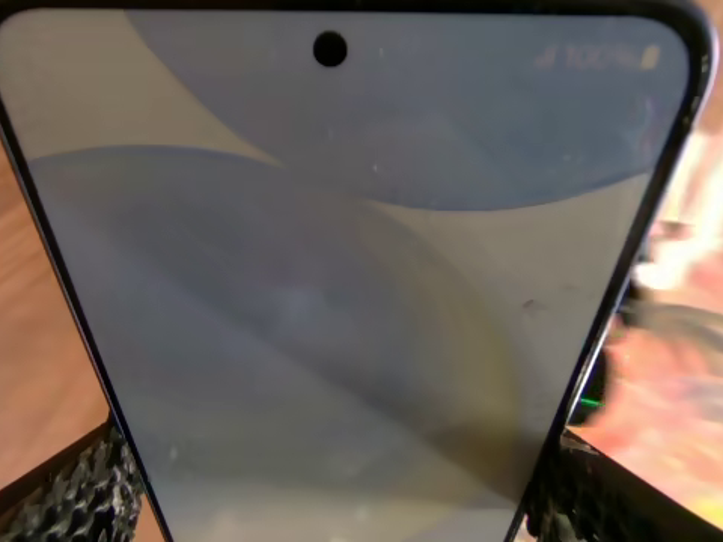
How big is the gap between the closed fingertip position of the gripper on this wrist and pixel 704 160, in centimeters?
94.6

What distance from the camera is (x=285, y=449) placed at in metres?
0.090

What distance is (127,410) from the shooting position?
3.30 inches

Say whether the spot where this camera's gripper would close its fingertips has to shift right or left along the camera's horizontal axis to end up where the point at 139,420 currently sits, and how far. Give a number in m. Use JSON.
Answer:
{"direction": "left", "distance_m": 0.035}

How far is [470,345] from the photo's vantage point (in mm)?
76

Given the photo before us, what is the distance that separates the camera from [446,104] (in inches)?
2.24

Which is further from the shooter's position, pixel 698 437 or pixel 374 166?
pixel 698 437

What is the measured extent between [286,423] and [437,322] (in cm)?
3.4

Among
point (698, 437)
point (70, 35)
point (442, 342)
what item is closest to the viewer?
point (70, 35)

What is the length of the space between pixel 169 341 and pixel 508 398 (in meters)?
0.056

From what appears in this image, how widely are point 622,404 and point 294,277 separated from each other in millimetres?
1323

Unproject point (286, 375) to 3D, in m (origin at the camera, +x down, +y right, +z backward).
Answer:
(0.017, -0.012, -0.081)

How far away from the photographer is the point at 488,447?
0.088 m

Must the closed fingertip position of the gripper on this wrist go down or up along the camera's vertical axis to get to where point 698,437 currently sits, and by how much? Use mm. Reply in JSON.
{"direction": "down", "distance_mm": 360}

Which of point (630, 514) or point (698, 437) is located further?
point (698, 437)

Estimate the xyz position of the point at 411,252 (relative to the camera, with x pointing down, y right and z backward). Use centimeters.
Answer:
(-0.3, 0.7, -6.8)

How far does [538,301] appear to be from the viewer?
0.236ft

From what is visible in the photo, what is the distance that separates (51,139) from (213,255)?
0.024m

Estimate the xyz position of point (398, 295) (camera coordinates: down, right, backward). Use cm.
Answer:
(0.4, 0.5, -7.2)

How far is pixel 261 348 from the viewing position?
0.254 feet

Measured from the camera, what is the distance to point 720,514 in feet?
4.304

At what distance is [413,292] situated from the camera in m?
0.072

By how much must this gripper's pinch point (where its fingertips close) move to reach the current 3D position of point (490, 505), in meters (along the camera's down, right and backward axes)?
(0.012, 0.030, -0.001)

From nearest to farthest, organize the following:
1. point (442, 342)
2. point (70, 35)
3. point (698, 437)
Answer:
1. point (70, 35)
2. point (442, 342)
3. point (698, 437)

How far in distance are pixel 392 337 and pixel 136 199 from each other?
0.137ft
